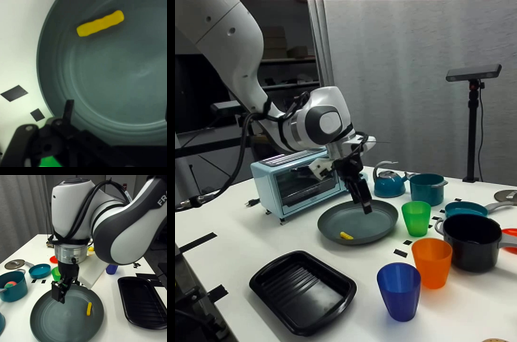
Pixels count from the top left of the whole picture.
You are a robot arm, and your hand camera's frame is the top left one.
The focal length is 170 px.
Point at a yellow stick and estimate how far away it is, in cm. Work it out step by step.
Location: (100, 23)
Opposite edges: (77, 33), (123, 14)
Span in pixels = √((123 − 77)² + (33 − 14)²) = 50 px
Real span ≈ 5.4 cm
Distance from the camera = focal length × real span ÷ span in pixels = 170 × 5.4 ÷ 50 = 18.4 cm
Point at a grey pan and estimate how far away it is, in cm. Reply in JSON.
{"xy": [145, 57], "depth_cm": 21.5}
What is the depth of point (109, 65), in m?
0.223
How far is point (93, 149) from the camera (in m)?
0.084
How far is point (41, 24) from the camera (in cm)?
20.9
